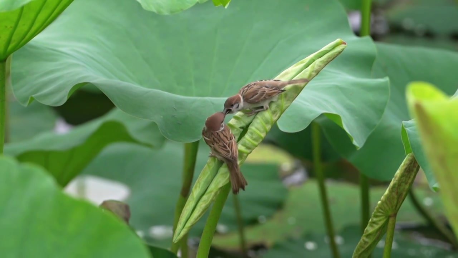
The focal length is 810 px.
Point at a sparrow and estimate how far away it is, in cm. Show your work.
Location: (257, 96)
Endpoints: (224, 109), (306, 78)
Size in the image = sqrt((306 - 224)^2 + (109 - 78)^2) = 88 px
Physical size ≈ 13.5 cm
Depth = focal length * physical size / size in the image = 810 * 13.5 / 88 = 124.3 cm
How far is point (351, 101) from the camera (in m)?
1.620
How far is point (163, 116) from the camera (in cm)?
144.7
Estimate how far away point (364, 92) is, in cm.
164.8
